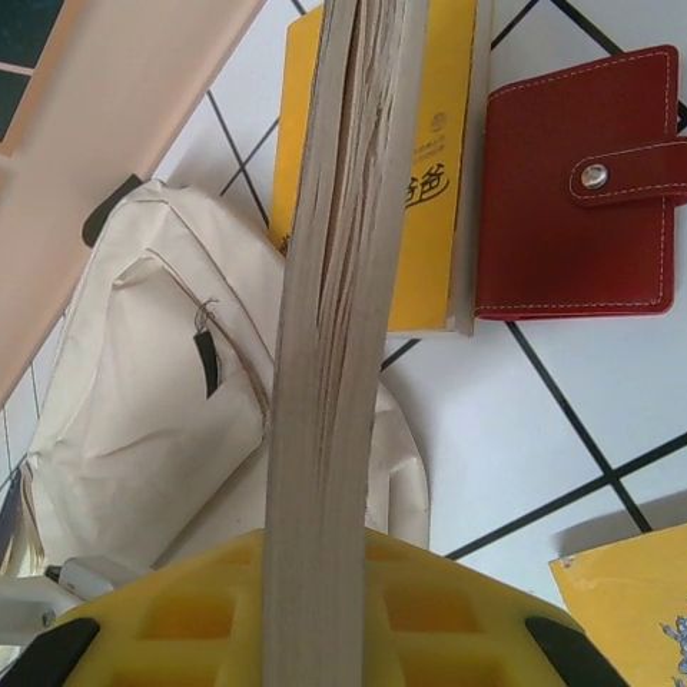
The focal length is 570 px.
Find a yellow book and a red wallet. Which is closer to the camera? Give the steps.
Yellow book: at (444, 120), depth: about 27.1 cm
Red wallet: at (590, 168), depth: about 22.2 cm
Depths: 22.2 < 27.1
Closer: red wallet
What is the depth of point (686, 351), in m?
0.207
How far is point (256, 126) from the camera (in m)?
0.411
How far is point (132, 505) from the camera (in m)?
0.382
